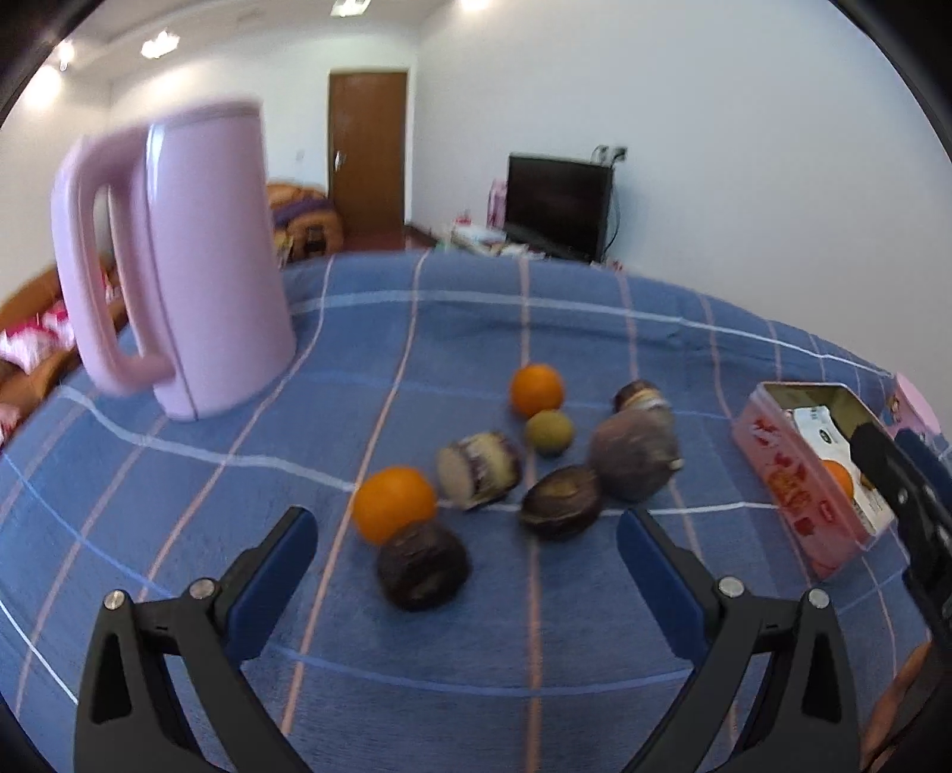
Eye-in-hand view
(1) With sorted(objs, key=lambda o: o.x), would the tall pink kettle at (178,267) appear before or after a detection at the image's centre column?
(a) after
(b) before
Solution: (b)
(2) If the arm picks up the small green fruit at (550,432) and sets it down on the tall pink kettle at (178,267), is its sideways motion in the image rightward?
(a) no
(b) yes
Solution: (a)
